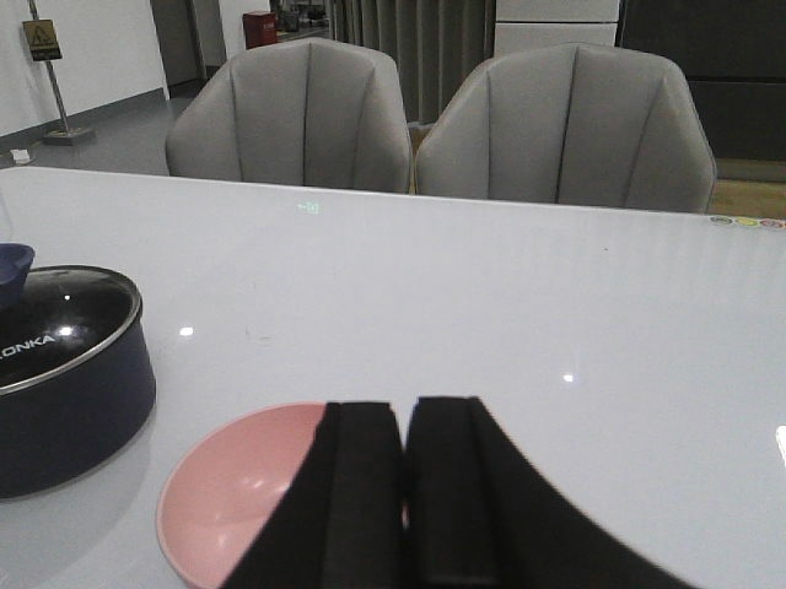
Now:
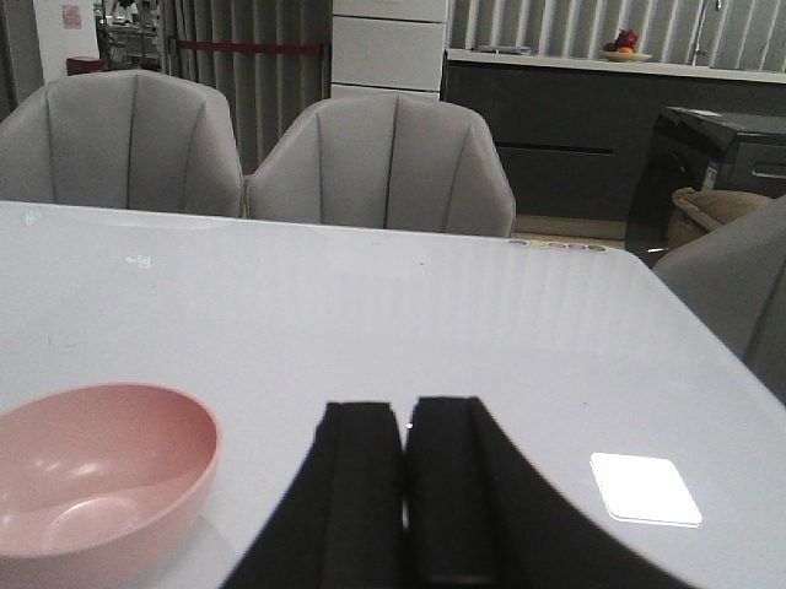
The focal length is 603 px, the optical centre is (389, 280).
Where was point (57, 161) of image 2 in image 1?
[242, 134]
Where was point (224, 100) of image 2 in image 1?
[392, 63]
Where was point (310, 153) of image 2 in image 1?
[479, 117]
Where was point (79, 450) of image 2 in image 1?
[279, 466]
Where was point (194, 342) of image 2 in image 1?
[373, 339]
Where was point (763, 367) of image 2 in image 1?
out of view
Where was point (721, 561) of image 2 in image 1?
out of view
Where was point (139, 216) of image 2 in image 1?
[316, 193]
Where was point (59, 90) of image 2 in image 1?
[242, 64]
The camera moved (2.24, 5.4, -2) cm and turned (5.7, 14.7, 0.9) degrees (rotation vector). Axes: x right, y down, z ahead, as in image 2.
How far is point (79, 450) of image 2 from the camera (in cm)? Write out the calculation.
Match in image 1: (279, 466)
Lens distortion: small
Without the rotation = (279, 466) rotated by (-5.7, -14.7, -0.9) degrees = (103, 557)
Parallax in y = 557 - 450 = 107 px
Pixels from centre = 557 - 280 = 277 px
Depth = (focal length * move down - pixels from centre * move ahead) / parallax = (603 * 5.4 - 277 * (-2)) / 107 = (3256.2 - (-554)) / 107 = 3810.2 / 107 = 35.6 cm
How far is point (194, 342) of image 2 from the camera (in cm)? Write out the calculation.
Match in image 1: (373, 339)
Lens distortion: small
Without the rotation = (373, 339) rotated by (-5.7, -14.7, -0.9) degrees = (213, 406)
Parallax in y = 406 - 342 = 64 px
Pixels from centre = 406 - 280 = 126 px
Depth = (focal length * move down - pixels from centre * move ahead) / parallax = (603 * 5.4 - 126 * (-2)) / 64 = (3256.2 - (-252)) / 64 = 3508.2 / 64 = 54.8 cm
